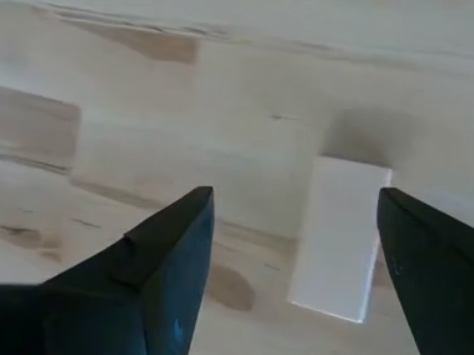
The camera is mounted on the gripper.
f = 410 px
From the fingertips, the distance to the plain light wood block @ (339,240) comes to 0.054 m.
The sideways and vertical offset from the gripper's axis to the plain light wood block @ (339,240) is 0.018 m to the right and 0.035 m down.
